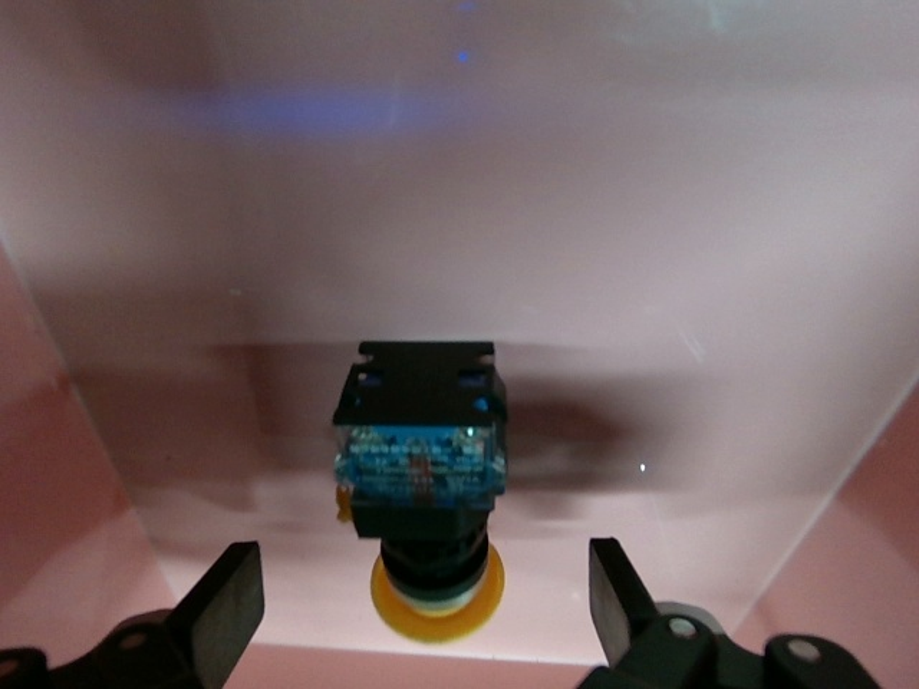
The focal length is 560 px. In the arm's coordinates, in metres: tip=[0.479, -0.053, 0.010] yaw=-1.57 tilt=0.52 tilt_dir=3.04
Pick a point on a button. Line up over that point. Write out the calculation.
Button: pixel (422, 460)
Where the gripper would land: (425, 548)
Offset right in the picture: about 0.004 m
Offset up in the picture: about 0.057 m
Picture right, in the arm's axes = (cos(yaw), sin(yaw)) = (cos(-1.57), sin(-1.57)) = (0.001, -1.000)
Picture up, in the arm's axes = (-sin(yaw), cos(yaw)) = (1.000, 0.001)
Move = offset right * picture right + offset up * picture up = 0.004 * (0.001, -1.000) + 0.057 * (1.000, 0.001) = (0.057, -0.004) m
Target = tip + move = (0.479, -0.053) + (0.057, -0.004) = (0.536, -0.057) m
Length of the move = sqrt(0.057^2 + (-0.004)^2) = 0.057 m
Lined up before the move (within 0.02 m)? 0.057 >= 0.02, so no
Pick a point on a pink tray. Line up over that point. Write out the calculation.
Pink tray: pixel (675, 273)
Where the gripper would land: (425, 548)
Offset right in the picture: about 0.058 m
Offset up in the picture: about 0.085 m
Picture right, in the arm's axes = (cos(yaw), sin(yaw)) = (cos(-1.57), sin(-1.57)) = (0.001, -1.000)
Picture up, in the arm's axes = (-sin(yaw), cos(yaw)) = (1.000, 0.001)
Move = offset right * picture right + offset up * picture up = 0.058 * (0.001, -1.000) + 0.085 * (1.000, 0.001) = (0.085, -0.058) m
Target = tip + move = (0.479, -0.053) + (0.085, -0.058) = (0.564, -0.111) m
Length of the move = sqrt(0.085^2 + (-0.058)^2) = 0.103 m
Lined up before the move (within 0.02 m)? 0.103 >= 0.02, so no
